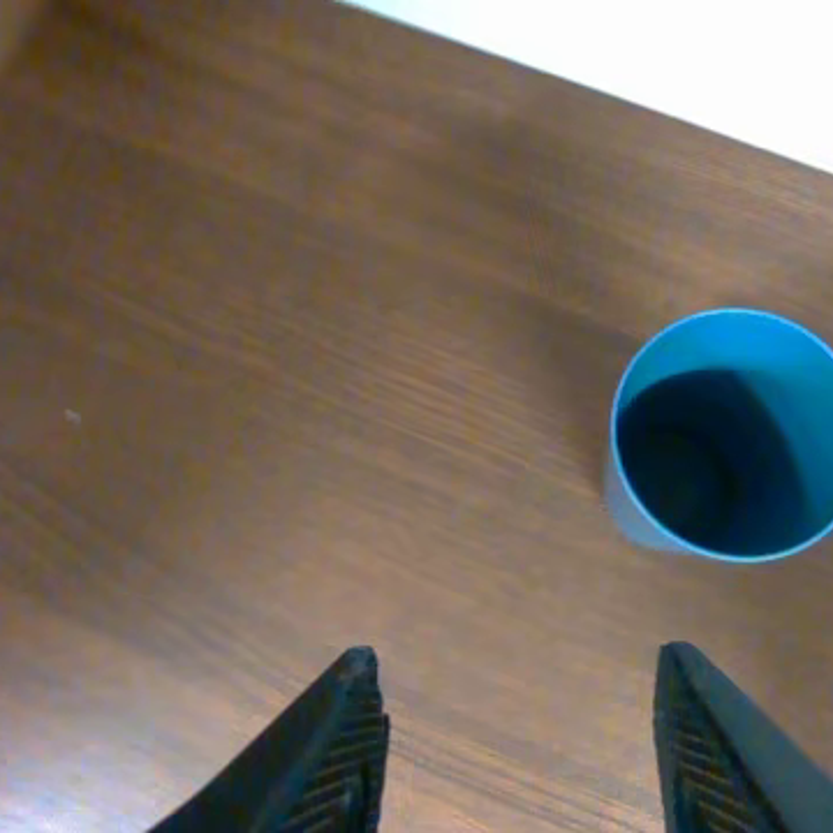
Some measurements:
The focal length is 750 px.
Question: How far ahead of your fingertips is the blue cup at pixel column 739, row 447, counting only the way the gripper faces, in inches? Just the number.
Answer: 10.9

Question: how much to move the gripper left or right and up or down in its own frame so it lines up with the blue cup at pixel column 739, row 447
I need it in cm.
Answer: right 11.1, then down 11.6

